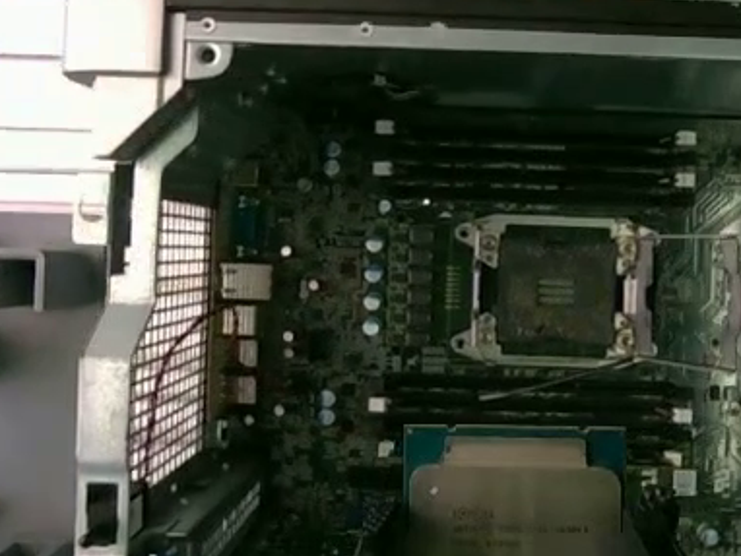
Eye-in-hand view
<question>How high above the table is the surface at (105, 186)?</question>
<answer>6.0 in</answer>
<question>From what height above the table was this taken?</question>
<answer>16.0 in</answer>
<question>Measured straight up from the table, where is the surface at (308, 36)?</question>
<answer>6.6 in</answer>
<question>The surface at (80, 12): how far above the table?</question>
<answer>6.6 in</answer>
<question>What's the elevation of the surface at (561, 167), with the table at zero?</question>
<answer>0.8 in</answer>
